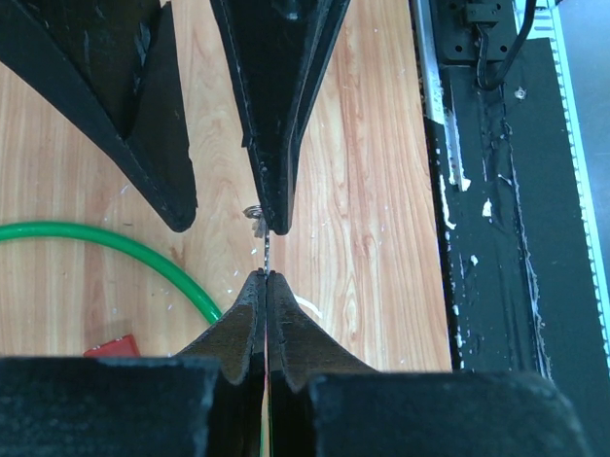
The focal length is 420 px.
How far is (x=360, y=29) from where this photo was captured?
36.5 cm

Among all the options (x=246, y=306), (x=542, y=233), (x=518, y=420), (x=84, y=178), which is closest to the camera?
(x=518, y=420)

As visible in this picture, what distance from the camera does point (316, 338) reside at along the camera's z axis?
89 millimetres

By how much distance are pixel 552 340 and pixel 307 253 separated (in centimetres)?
20.3

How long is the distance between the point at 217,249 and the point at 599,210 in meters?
0.316

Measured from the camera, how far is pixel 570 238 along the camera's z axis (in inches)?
14.10

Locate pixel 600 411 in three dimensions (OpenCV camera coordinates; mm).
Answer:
(225, 141, 337)

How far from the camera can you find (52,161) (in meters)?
0.308

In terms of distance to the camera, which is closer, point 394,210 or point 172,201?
point 172,201

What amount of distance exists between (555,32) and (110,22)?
418mm

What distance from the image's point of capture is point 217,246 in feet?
1.037

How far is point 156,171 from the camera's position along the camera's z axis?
0.380 feet

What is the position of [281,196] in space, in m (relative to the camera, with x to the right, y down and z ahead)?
(-0.007, -0.009, 0.117)

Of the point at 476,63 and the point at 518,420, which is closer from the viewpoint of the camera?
the point at 518,420

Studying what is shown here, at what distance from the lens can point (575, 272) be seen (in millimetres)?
354

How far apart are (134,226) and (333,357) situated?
0.882 ft

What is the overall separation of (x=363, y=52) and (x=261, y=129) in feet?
0.982

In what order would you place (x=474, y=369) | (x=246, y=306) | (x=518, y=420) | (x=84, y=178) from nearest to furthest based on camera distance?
(x=518, y=420) → (x=246, y=306) → (x=84, y=178) → (x=474, y=369)

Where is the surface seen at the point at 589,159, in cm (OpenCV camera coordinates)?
(23.9, -5.8, 37.3)

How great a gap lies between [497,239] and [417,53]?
0.174 metres

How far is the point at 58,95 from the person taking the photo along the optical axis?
87mm

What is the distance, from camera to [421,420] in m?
0.032

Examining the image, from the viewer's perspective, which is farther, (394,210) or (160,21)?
(394,210)
